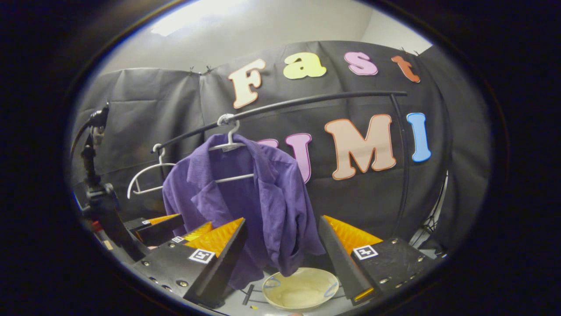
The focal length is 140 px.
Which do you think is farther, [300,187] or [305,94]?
[305,94]

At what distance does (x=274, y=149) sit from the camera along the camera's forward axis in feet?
1.342

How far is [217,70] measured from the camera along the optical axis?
764 mm

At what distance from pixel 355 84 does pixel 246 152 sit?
0.661 meters

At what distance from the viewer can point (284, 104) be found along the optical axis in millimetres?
320

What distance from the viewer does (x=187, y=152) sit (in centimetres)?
60.1

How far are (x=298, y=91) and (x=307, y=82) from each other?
78 mm

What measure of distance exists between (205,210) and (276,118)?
576mm

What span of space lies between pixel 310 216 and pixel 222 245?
0.425 m

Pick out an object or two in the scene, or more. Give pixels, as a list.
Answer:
- hamper (300, 289)

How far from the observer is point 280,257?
365mm

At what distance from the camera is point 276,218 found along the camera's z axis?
34.8cm

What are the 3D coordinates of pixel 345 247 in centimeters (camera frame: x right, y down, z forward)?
(4.5, 6.9, 7.3)

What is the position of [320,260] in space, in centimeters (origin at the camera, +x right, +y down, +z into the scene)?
(25.0, 72.7, 66.7)

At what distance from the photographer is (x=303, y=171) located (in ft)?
2.197

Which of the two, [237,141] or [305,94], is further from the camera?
[305,94]

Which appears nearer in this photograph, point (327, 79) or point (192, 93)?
point (327, 79)

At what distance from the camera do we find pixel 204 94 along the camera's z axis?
29.76 inches
